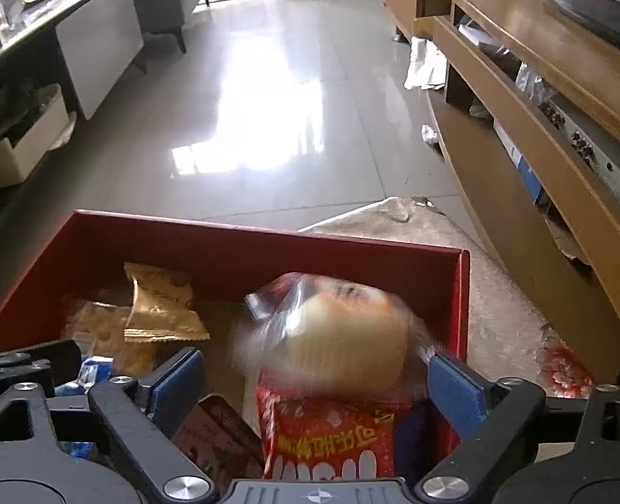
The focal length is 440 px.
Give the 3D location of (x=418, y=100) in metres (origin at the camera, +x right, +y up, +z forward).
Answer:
(0.284, 0.398, 1.085)

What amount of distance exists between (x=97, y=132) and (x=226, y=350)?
106.9 cm

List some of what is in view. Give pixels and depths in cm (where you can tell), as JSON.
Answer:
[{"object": "wrapped bun", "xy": [338, 331]}, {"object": "red packet", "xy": [332, 440], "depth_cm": 17.0}]

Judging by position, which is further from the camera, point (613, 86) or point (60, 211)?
point (60, 211)

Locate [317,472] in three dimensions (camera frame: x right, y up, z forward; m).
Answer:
(0.003, -0.089, 0.163)

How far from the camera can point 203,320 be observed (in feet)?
0.955

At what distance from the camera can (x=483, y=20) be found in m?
0.445

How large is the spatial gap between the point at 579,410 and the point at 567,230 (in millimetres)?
542

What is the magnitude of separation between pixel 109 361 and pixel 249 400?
3.25 inches

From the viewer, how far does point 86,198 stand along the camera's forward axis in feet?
2.911

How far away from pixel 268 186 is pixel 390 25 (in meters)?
1.152

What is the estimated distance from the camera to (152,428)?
0.073m

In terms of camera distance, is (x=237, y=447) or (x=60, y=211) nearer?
(x=237, y=447)

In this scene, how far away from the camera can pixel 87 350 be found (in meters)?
0.236

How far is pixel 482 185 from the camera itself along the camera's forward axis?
0.621m

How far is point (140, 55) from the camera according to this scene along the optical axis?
60.37 inches

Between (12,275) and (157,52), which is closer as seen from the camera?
(12,275)

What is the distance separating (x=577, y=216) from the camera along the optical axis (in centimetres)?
33.9
